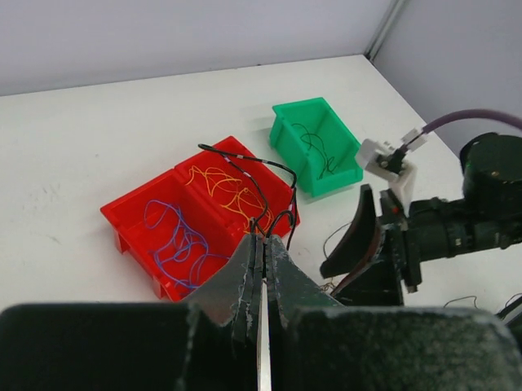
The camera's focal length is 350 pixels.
(1) Set the gripper width for the smaller green plastic bin at (313, 136): how wide is it? (Unit: metres)
Solution: 0.134
(2) Between the smaller green plastic bin at (313, 136) and the red two-compartment bin at (188, 211), which is at greater depth?
Solution: smaller green plastic bin
(3) real length of the smaller green plastic bin at (313, 136)? (Unit: metres)
Solution: 0.191
